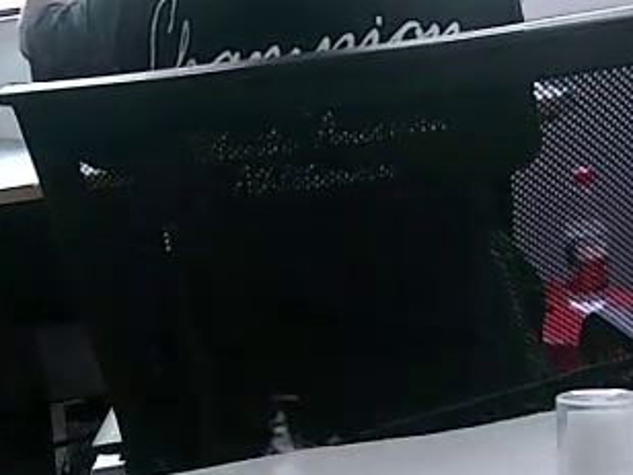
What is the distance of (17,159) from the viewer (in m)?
1.606

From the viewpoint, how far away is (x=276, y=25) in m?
0.765

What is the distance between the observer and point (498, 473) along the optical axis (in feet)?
1.446

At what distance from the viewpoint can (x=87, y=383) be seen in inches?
65.83

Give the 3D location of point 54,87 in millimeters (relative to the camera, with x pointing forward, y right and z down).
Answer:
(522, -147, -84)

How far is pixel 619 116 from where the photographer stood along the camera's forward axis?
0.579 metres

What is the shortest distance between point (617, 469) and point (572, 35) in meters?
0.396

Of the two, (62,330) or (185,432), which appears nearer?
(185,432)

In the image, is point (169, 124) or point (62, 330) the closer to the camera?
point (169, 124)

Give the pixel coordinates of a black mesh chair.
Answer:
[410,184]

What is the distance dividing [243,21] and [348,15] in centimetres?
8.5

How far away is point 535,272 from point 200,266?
219 millimetres

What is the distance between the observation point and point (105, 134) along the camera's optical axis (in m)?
0.537

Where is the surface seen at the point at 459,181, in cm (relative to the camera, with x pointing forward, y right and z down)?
(58.4, 8.7, -3.3)

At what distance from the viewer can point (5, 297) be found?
5.322ft

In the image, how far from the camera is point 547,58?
21.64 inches

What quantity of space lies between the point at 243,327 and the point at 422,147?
0.537 ft

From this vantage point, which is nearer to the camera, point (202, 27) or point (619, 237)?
point (619, 237)
